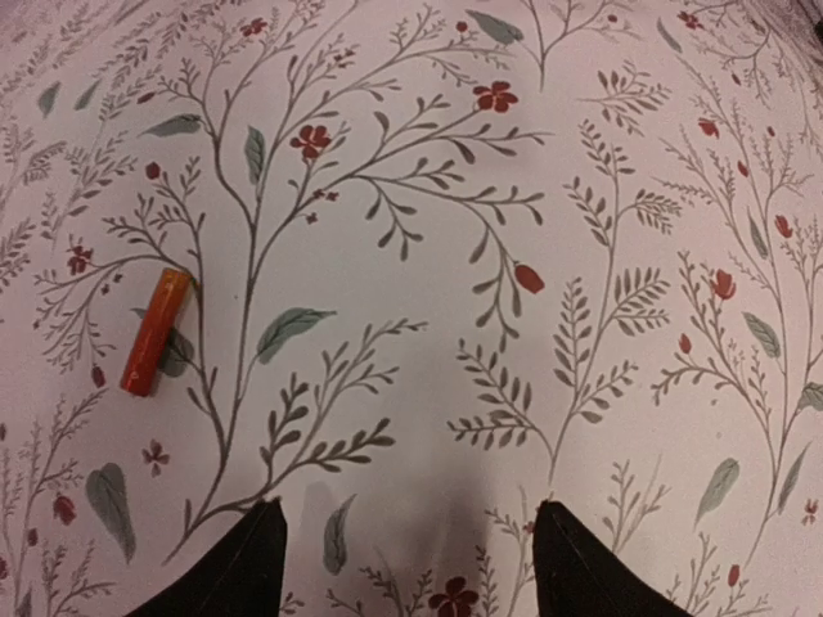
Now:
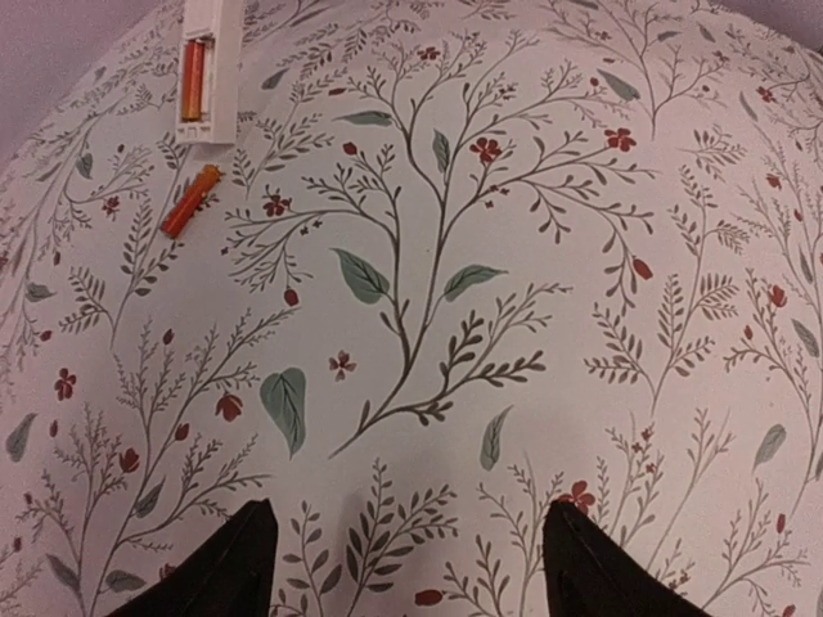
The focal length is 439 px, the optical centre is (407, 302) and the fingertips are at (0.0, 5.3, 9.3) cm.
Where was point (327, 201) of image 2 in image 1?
[127, 245]
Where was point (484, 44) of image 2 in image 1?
[322, 2]
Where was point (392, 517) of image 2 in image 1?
out of view
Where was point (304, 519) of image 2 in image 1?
out of view
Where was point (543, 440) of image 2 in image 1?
[400, 534]
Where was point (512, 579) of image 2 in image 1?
out of view
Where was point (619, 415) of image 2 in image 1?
[502, 491]
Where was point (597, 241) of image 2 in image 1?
[462, 248]
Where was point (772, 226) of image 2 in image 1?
[710, 189]
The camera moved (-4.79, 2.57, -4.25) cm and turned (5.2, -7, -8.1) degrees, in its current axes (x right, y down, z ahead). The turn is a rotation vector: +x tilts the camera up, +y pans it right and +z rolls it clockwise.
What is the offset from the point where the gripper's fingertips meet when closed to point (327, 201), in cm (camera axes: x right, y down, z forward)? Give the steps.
Same point in image 1: (127, 245)
Lens distortion: too large to triangulate
Estimated depth: about 20.0 cm
Right of the camera: about -3.8 cm
Down from the camera: about -4.7 cm
From the fingertips = (right, down, depth) - fingertips = (-3.8, -4.7, 20.0) - (0.0, 5.3, 9.3) = (-3.8, -10.0, 10.7) cm
Between the fingers? no
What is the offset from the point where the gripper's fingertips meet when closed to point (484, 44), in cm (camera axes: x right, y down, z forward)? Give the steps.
Same point in image 1: (322, 2)
Lens distortion: too large to triangulate
Estimated depth: about 24.5 cm
Right of the camera: about 4.9 cm
Down from the camera: about -16.5 cm
From the fingertips = (right, down, depth) - fingertips = (4.9, -16.5, 24.5) - (0.0, 5.3, 9.3) = (4.9, -21.8, 15.2) cm
Between the fingers? no
